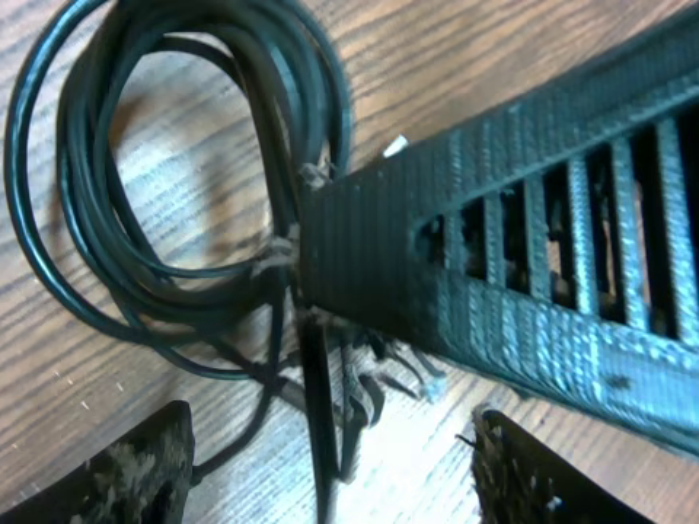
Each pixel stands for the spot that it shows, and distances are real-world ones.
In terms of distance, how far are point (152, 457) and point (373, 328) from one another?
43 millimetres

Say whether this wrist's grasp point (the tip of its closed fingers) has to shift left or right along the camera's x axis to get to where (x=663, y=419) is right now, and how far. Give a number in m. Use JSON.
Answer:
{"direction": "right", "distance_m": 0.034}

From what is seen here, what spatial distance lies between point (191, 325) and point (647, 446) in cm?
25.4

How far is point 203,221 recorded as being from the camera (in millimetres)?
183

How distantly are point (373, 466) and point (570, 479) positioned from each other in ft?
0.508

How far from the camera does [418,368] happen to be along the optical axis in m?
0.215

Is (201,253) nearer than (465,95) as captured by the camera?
Yes

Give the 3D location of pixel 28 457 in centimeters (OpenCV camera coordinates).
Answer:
(-11.2, 6.8, 16.2)

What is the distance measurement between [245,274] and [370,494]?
111 millimetres

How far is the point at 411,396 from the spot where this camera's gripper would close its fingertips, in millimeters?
125

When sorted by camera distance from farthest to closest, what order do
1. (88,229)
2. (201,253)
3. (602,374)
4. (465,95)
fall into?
(465,95) → (201,253) → (88,229) → (602,374)

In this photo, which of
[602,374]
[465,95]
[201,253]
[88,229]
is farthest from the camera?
[465,95]

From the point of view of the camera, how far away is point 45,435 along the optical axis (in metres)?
0.164

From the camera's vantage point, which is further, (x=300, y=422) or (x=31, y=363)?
(x=300, y=422)

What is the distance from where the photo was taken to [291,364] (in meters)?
0.194

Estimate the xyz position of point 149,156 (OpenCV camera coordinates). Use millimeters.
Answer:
(-75, -40, 177)

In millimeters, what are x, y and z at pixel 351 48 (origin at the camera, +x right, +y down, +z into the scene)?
(1, -93, 206)

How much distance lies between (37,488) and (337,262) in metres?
0.168

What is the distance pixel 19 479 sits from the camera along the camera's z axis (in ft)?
0.527

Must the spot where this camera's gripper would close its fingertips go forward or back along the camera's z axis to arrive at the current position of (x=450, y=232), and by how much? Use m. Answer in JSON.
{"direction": "back", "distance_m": 0.037}

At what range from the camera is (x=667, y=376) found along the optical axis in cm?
4.7

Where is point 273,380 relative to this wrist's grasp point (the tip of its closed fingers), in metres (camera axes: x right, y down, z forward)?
(-0.029, 0.014, 0.097)

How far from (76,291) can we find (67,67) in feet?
0.265

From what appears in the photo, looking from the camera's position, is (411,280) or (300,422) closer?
(411,280)

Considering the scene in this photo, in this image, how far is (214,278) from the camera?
184mm

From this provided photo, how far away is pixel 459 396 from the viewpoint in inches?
8.76

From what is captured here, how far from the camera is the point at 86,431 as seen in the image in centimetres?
16.8
